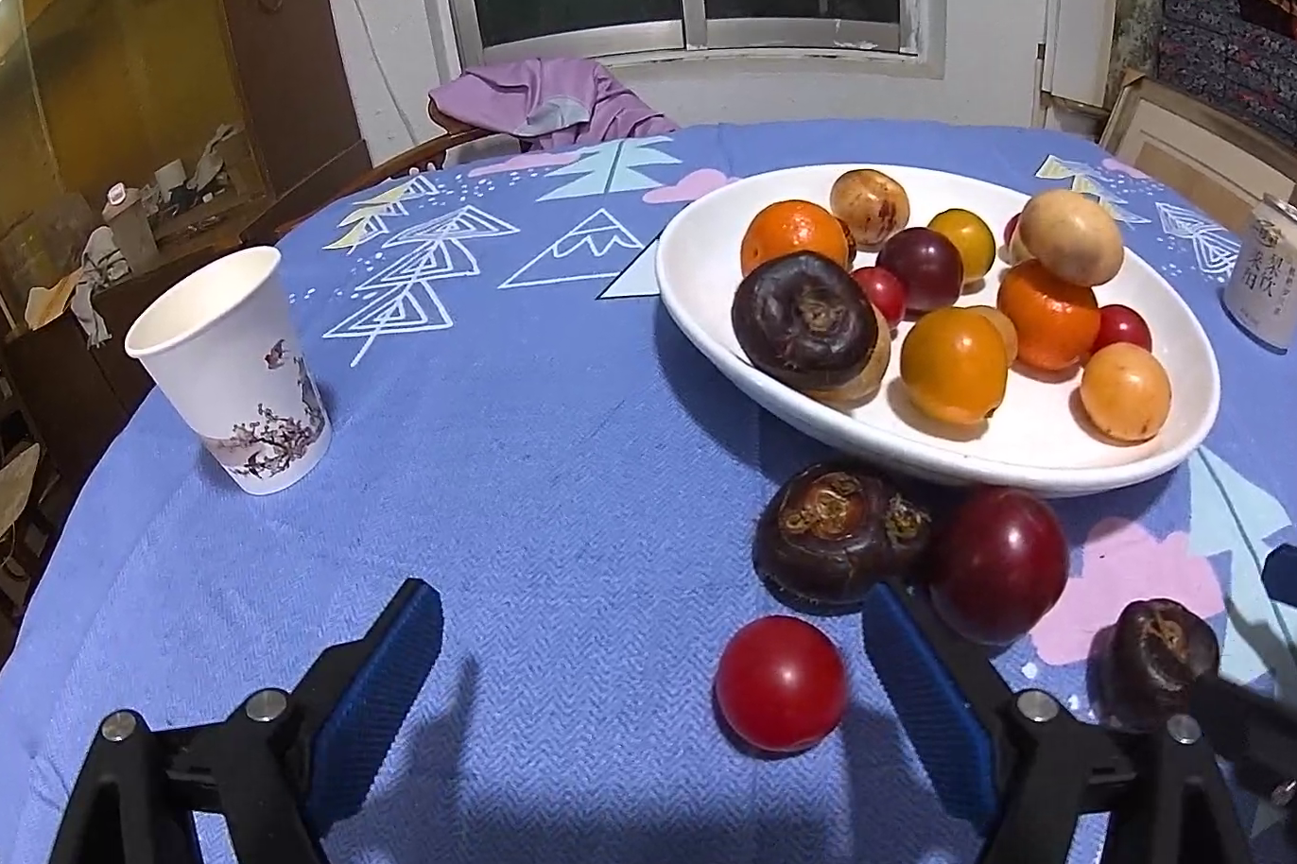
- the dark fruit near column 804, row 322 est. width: 4 centimetres
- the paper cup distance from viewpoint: 16 centimetres
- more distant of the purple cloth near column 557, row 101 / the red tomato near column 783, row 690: the purple cloth
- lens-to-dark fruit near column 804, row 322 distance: 16 centimetres
